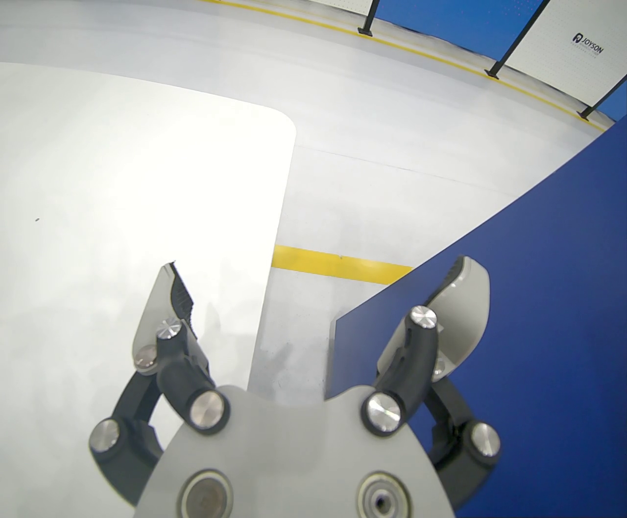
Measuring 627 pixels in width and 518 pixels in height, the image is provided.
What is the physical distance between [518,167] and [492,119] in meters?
0.535

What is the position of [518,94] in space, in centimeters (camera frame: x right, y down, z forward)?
(210.1, -155.0, 214.5)

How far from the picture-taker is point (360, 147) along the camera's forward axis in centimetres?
130.0

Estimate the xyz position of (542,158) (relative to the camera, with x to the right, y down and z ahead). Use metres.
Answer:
(1.795, -0.701, 1.659)

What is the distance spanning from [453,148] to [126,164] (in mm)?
1753

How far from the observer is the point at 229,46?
1570 mm

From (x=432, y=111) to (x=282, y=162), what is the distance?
1.848m

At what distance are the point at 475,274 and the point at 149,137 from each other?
0.357m

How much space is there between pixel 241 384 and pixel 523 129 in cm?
271.0

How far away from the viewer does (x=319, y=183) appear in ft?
3.696

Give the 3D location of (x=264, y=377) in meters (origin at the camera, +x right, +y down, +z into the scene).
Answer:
(-0.140, 0.407, 0.742)

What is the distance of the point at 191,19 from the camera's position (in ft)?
5.484

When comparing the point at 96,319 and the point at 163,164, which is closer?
the point at 96,319

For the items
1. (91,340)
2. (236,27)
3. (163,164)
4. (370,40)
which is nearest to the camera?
(91,340)

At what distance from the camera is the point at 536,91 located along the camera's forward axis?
7.560 feet

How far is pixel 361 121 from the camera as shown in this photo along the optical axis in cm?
142.0

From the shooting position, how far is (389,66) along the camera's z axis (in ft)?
6.067

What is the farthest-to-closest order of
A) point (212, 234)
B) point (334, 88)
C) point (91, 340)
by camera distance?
point (334, 88)
point (212, 234)
point (91, 340)

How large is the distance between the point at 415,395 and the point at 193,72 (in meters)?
1.860

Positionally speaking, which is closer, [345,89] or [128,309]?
[128,309]

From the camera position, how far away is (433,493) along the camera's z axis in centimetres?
4.5

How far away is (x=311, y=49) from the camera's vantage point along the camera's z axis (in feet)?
5.758

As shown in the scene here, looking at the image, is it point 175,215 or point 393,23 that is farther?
point 393,23
